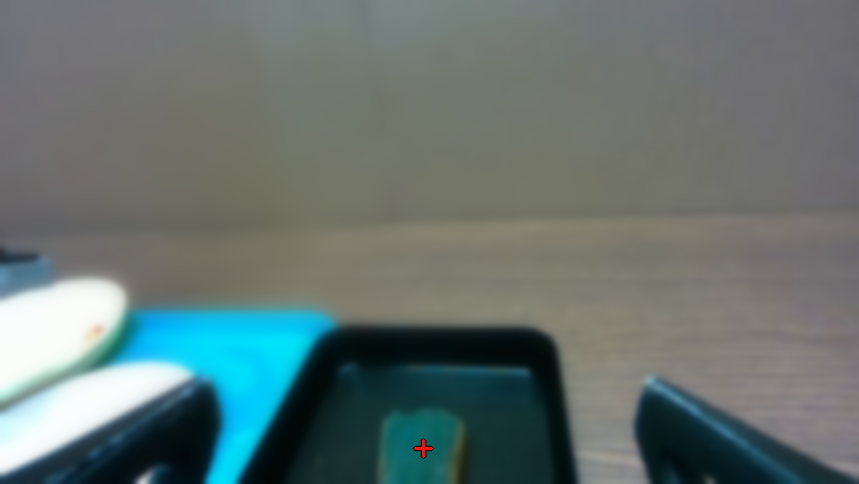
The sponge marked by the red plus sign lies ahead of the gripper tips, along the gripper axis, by 11.5cm.
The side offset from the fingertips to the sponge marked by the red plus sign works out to 0.2cm left.
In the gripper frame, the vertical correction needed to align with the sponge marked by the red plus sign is 15.2cm down.
